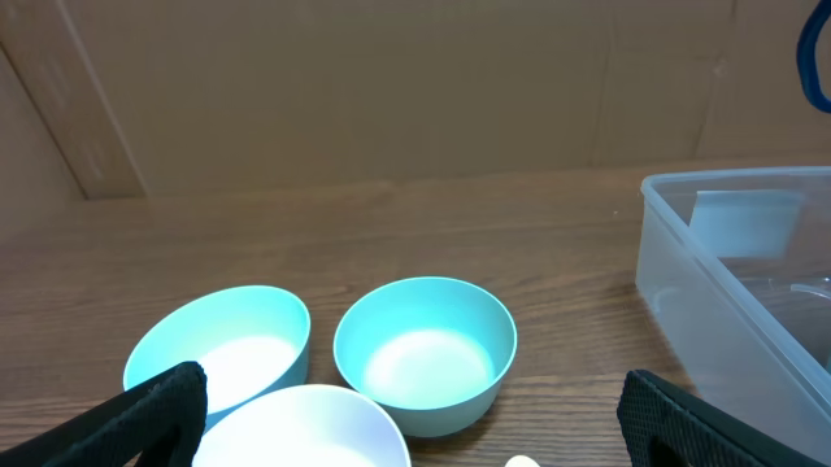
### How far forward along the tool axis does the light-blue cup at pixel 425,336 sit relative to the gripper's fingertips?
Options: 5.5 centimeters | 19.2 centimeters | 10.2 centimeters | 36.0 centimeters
19.2 centimeters

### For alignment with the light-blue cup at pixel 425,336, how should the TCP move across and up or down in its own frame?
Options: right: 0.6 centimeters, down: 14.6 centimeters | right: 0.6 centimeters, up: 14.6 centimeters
right: 0.6 centimeters, down: 14.6 centimeters

